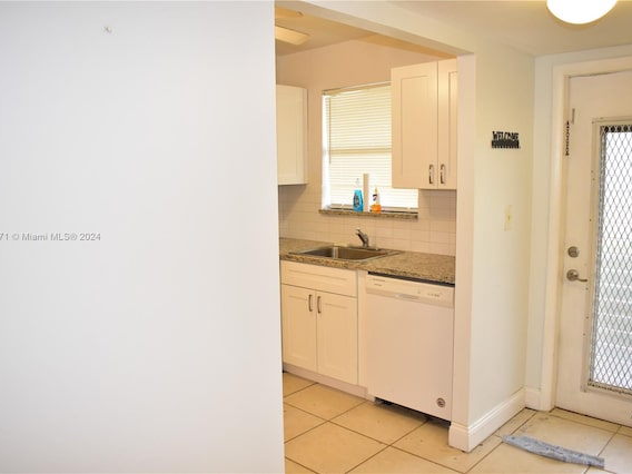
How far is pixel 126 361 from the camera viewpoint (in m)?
1.64

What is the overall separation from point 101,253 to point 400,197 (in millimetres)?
2918

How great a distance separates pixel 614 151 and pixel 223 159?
2.60m

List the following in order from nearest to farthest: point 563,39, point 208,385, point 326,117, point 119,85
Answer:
point 119,85 < point 208,385 < point 563,39 < point 326,117

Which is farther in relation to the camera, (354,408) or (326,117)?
(326,117)

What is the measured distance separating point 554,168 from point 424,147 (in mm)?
827

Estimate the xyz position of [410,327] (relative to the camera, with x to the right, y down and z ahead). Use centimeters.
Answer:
(58, 56, 337)

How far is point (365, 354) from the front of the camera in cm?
367

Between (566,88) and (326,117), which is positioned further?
(326,117)

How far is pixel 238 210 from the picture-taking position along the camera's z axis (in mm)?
1878

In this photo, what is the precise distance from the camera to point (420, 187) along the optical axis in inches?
141

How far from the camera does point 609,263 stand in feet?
11.1

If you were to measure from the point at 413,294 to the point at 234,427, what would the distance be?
5.52 feet

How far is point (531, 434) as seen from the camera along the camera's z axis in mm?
3281

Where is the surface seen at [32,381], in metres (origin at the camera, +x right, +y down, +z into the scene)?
(-0.76, 0.39, 1.46)

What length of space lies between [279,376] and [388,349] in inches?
62.4

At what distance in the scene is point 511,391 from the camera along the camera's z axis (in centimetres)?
353

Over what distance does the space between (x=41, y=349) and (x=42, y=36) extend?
829 mm

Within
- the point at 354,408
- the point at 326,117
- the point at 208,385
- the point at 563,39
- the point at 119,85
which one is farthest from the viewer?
the point at 326,117

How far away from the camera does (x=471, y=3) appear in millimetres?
2417

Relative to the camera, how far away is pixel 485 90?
9.83 feet

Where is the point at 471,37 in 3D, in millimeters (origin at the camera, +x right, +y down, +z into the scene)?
(812, -1045, 2851)
